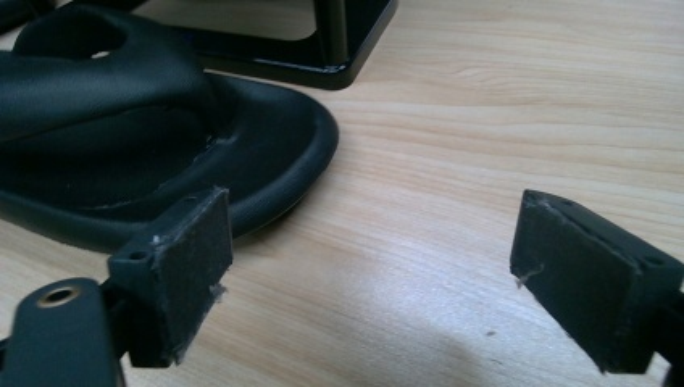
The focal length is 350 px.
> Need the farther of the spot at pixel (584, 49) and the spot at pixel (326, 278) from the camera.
The spot at pixel (584, 49).
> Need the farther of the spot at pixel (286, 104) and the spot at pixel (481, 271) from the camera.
The spot at pixel (286, 104).
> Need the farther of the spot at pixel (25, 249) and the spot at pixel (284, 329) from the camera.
The spot at pixel (25, 249).
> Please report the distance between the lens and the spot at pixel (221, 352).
Approx. 12.3 cm.
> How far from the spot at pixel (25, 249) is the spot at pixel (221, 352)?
Approx. 10.9 cm.
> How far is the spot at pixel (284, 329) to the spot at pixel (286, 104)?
Approx. 10.9 cm.
